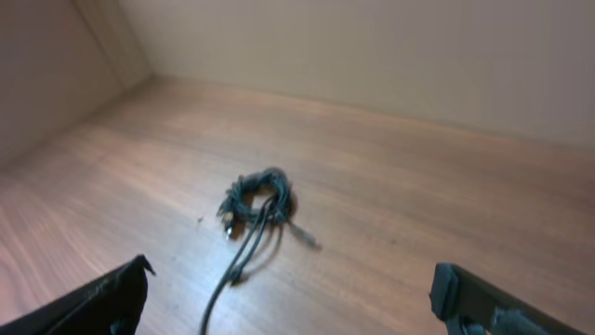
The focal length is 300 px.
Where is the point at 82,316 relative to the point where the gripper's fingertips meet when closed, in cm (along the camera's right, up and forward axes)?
(-4.7, 0.1, -2.8)

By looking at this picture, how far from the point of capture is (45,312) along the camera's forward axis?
0.202 ft

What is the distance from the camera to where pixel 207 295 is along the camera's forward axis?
403 mm

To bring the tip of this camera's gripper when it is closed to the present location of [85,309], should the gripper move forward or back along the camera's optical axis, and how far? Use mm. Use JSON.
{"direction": "back", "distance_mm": 28}

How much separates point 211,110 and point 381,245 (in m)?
0.547

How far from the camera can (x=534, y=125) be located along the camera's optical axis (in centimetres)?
48.0

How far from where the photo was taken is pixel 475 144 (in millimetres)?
513

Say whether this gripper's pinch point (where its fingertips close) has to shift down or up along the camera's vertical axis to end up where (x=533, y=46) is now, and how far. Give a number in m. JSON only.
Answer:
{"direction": "up", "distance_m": 0.201}

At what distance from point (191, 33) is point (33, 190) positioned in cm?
52.2

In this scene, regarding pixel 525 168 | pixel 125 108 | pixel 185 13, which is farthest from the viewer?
pixel 125 108

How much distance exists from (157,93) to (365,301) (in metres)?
0.829

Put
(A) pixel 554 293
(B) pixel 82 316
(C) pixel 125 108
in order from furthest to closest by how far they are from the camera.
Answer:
(C) pixel 125 108, (A) pixel 554 293, (B) pixel 82 316

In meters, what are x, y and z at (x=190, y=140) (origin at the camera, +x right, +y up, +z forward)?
(-0.237, 0.060, 0.684)

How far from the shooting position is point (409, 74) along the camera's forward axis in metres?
0.543

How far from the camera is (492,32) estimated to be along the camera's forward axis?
43.1 cm

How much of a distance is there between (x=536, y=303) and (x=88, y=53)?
110.1 cm

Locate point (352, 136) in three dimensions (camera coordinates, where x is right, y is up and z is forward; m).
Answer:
(0.114, 0.059, 0.590)

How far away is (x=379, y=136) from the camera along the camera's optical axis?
576mm

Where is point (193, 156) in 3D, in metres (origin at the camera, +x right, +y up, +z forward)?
(-0.213, 0.021, 0.637)

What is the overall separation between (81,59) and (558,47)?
3.462 ft

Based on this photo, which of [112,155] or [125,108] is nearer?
[112,155]

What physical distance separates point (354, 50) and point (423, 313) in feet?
1.484

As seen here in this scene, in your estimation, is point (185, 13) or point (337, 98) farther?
point (185, 13)

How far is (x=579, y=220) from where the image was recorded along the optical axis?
384 mm

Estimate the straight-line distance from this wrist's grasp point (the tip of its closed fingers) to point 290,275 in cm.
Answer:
32.6

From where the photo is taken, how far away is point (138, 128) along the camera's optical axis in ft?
2.514

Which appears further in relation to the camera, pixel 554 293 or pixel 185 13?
pixel 185 13
